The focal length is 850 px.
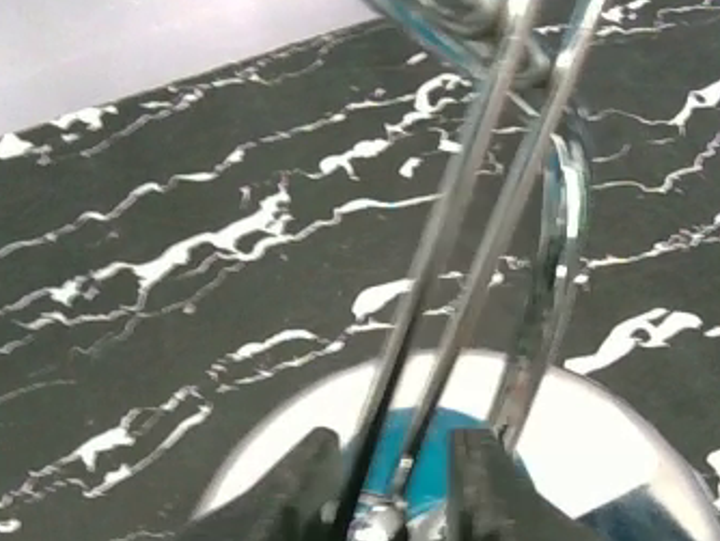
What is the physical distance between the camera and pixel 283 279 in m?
0.298

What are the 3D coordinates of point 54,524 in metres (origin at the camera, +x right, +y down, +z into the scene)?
(-0.086, 0.072, 0.243)

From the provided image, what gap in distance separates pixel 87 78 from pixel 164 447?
18.9cm

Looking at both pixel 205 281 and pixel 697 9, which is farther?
pixel 697 9

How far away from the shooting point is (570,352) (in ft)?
0.881

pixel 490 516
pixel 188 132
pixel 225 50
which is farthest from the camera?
pixel 225 50

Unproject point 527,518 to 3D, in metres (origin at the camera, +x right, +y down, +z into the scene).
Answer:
(0.020, 0.029, 0.096)

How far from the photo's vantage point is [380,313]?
285mm

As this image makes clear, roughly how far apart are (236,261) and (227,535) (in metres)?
0.216

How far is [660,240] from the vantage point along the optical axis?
298mm

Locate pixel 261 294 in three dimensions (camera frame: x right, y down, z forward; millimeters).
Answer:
(-33, 9, 294)

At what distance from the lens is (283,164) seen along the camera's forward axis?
0.337 m

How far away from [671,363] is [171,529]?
208 millimetres

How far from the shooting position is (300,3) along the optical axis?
1.301 feet

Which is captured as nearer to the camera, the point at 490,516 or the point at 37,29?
the point at 490,516

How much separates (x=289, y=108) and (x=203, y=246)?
80mm

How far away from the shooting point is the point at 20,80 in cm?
37.4

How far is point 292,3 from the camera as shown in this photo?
1.299 feet

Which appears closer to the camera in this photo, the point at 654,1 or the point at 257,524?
the point at 257,524

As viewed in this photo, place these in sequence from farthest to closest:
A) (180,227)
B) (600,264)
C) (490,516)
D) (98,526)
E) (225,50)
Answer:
(225,50), (180,227), (600,264), (98,526), (490,516)

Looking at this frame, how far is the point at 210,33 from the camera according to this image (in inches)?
15.43

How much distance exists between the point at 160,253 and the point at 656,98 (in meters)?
0.208

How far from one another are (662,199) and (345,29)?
16.6 centimetres
